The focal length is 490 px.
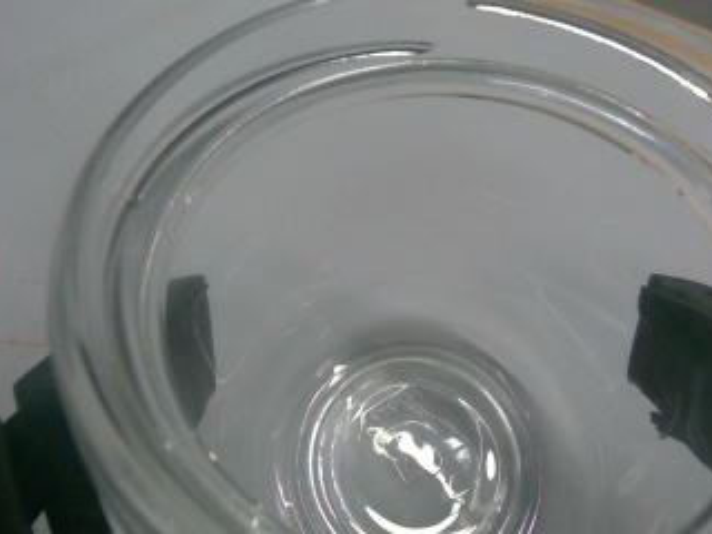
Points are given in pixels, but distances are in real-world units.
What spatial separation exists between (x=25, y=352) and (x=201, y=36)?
182 mm

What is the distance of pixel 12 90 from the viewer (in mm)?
234

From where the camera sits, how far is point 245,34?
10.18 inches

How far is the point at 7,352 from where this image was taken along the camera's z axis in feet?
0.505

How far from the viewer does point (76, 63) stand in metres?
0.245

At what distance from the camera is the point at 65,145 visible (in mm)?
210

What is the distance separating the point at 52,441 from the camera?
0.186 ft

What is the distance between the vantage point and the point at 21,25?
0.267 metres

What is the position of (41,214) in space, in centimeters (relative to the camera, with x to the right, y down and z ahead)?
(-11.9, -2.0, 18.8)

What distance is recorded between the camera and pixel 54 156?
206 mm

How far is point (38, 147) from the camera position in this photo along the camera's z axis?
0.688 feet

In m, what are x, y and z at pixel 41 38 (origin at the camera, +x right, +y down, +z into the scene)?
(-0.165, -0.120, 0.259)

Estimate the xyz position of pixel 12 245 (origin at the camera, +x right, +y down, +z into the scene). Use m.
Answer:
(-0.124, -0.008, 0.179)
